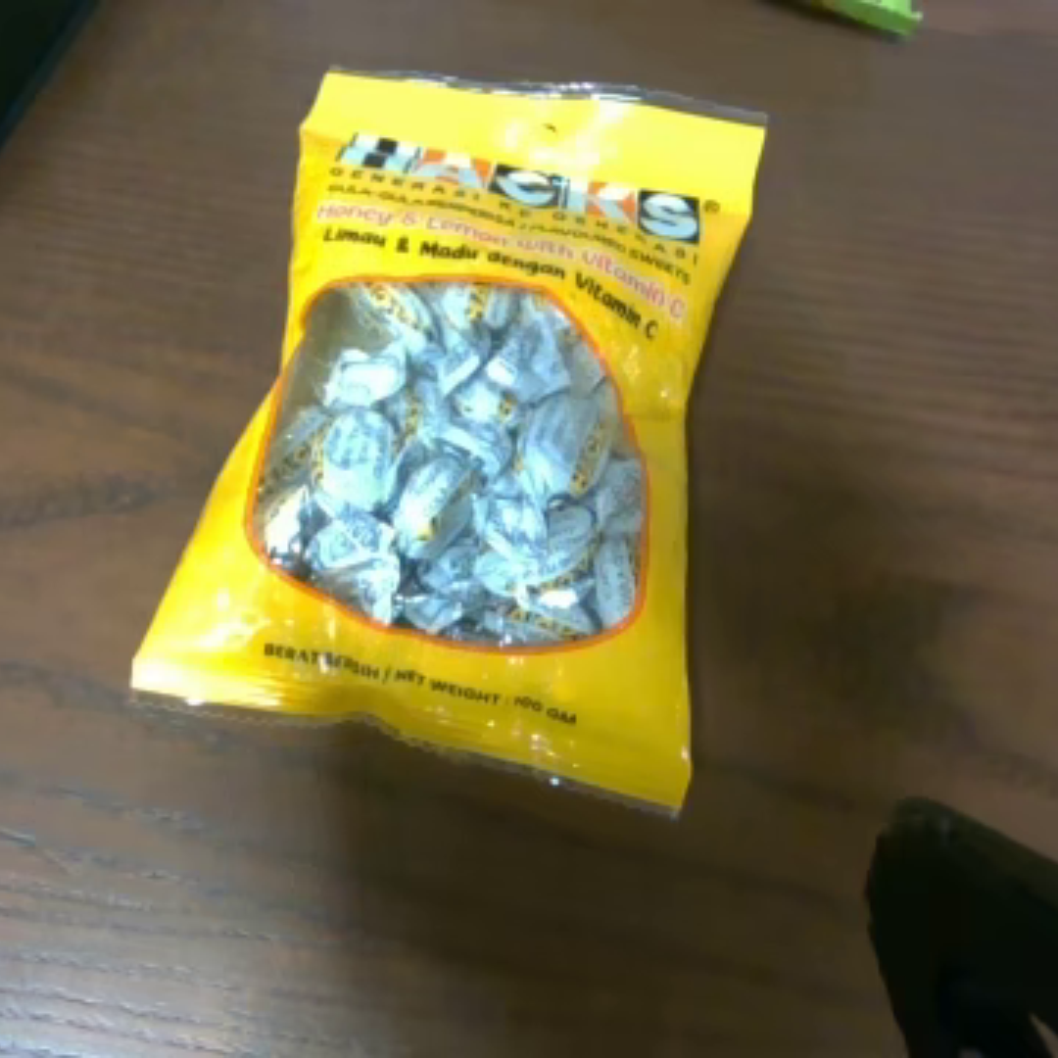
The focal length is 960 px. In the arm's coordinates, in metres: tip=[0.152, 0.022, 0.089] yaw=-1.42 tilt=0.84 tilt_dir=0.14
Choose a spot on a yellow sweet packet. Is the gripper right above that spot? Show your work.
Yellow sweet packet: at (427, 586)
Going straight down, the gripper lands at: (392, 907)
Gap right in the image ≈ 0.006 m
Gap up in the image ≈ 0.058 m
Image right, in the arm's axes = (cos(yaw), sin(yaw)) = (cos(-1.42), sin(-1.42)) = (0.150, -0.989)
Image up, in the arm's axes = (-sin(yaw), cos(yaw)) = (0.989, 0.150)
Move = gap right × image right + gap up × image up = 0.006 × (0.150, -0.989) + 0.058 × (0.989, 0.150) = (0.058, 0.003) m
Goal = tip + move = (0.152, 0.022) + (0.058, 0.003) = (0.210, 0.025) m
Distance to move = √(0.058² + 0.003²) = 0.058 m
Lined up (within 0.02 m)? 0.058 ≥ 0.02, so no
